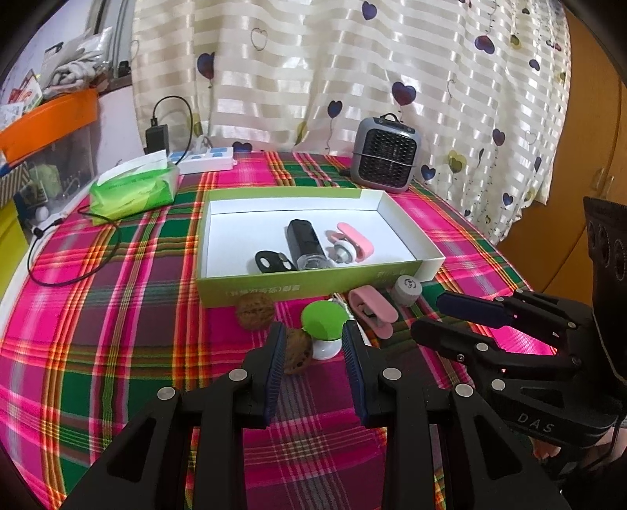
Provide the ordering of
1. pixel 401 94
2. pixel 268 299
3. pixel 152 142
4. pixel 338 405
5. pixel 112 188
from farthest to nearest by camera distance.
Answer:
pixel 401 94 > pixel 152 142 > pixel 112 188 > pixel 268 299 > pixel 338 405

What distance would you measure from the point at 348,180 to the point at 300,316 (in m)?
0.329

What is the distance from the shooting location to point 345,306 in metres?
0.187

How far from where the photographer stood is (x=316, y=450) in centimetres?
11.8

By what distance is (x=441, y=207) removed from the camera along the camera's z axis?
43.6 cm

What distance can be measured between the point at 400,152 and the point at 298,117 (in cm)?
24.5

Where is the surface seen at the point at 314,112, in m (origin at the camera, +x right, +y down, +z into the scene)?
(0.002, -0.333, 0.446)

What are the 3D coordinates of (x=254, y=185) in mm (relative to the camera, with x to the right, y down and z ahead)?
(-95, -129, 364)

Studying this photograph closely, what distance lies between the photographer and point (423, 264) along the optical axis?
0.742 feet

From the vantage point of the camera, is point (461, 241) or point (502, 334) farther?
point (461, 241)

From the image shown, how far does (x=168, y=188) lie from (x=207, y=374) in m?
0.249

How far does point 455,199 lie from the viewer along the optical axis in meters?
0.703

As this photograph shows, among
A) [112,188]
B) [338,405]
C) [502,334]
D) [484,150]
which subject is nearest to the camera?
[338,405]

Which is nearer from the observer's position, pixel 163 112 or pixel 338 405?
pixel 338 405

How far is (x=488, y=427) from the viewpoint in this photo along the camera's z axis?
4.6cm

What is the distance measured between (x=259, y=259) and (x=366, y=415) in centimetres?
15.2

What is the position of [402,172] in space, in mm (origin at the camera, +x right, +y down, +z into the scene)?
(159, -169, 390)

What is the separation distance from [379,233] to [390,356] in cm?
17.3

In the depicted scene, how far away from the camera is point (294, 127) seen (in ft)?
1.576

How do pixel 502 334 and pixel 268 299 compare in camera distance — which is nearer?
pixel 268 299

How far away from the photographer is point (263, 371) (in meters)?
0.081

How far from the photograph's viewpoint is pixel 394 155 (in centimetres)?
37.6

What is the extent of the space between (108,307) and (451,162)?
0.836 m
